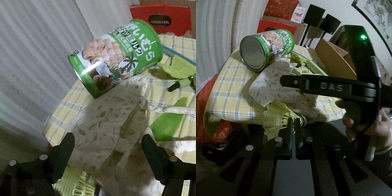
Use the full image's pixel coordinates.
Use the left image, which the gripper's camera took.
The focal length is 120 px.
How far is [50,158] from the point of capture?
70 millimetres

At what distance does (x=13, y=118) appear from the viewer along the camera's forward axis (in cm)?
34.6

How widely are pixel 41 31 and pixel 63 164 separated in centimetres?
39.1

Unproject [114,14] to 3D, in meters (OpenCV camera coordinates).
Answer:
(0.057, -0.333, 0.369)

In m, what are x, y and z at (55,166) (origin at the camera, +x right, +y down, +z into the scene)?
(-0.030, 0.046, 0.065)

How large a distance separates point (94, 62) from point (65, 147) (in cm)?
12.9

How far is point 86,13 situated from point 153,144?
1.261 feet

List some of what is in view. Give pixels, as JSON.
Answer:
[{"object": "leaf-print cloth pouch", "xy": [111, 129]}]

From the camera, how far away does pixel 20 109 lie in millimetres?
366

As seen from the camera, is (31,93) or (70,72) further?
(70,72)

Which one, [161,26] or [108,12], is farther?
[161,26]

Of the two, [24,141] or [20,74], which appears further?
[24,141]

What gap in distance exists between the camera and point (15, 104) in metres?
0.346

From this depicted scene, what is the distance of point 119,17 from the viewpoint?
0.388 metres

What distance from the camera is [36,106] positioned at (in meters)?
0.423

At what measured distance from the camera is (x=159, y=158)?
6.7 cm

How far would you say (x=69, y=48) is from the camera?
1.245ft

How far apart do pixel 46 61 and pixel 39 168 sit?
39.7 cm
